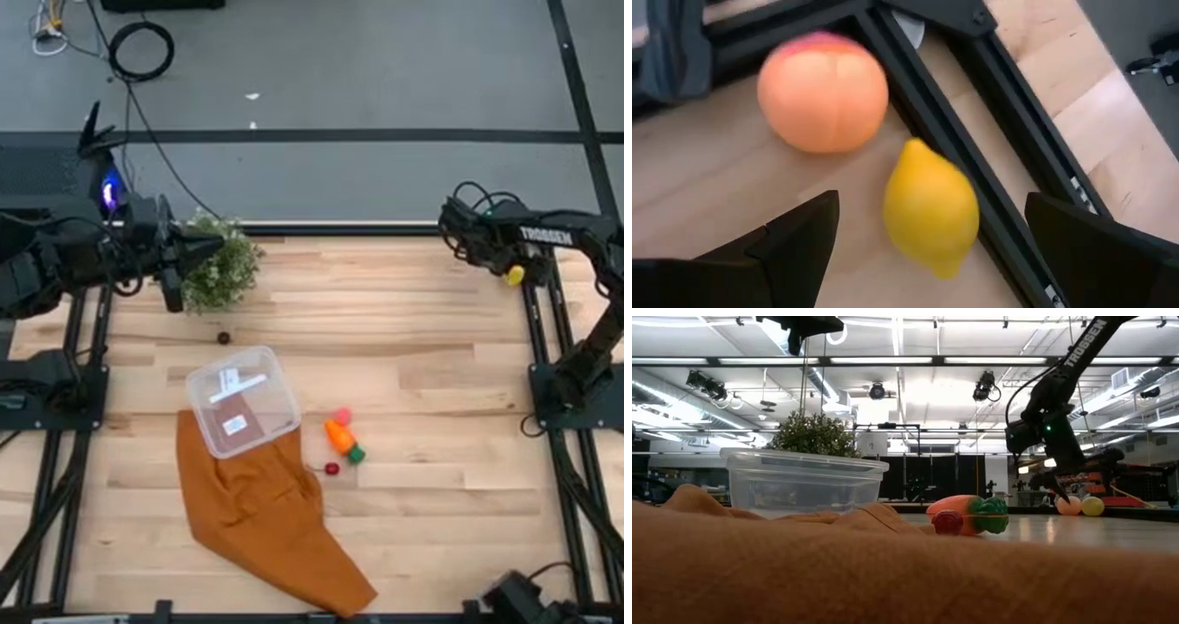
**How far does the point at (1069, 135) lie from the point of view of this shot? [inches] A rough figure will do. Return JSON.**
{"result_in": 8}

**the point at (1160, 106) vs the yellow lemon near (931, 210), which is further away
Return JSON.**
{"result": "point at (1160, 106)"}

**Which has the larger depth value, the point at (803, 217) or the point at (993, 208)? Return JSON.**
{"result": "point at (993, 208)"}

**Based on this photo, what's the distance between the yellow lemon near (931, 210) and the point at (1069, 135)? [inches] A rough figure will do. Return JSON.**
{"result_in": 5}

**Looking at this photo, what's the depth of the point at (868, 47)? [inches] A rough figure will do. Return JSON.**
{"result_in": 6}

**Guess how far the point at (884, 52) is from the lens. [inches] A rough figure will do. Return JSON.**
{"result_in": 6}

